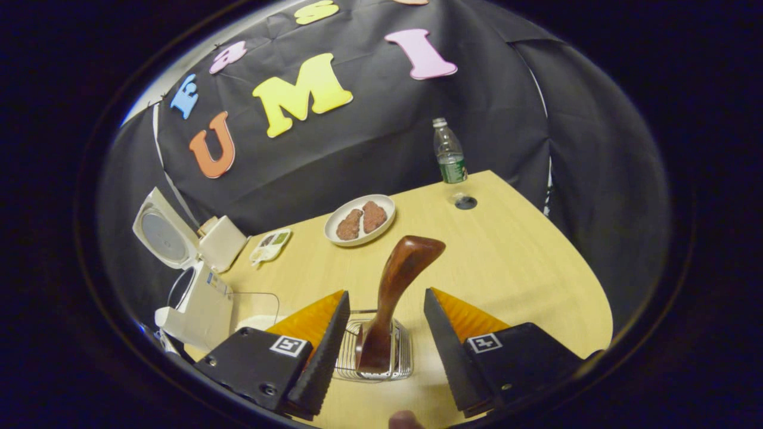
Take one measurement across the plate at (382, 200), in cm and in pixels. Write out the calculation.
True span: about 20.0 cm
Edges: (327, 238), (394, 204)
Apparent span = sqrt((394 - 327)^2 + (238 - 204)^2) = 75 px
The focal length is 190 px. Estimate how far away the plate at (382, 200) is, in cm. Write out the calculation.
Depth = focal length * true span / apparent span = 190 * 20.0 / 75 = 50.7 cm
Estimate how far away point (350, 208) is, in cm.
56.6
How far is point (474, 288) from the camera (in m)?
0.237
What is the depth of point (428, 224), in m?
0.402
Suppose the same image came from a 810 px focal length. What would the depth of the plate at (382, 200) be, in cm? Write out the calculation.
Depth = focal length * true span / apparent span = 810 * 20.0 / 75 = 216.0 cm
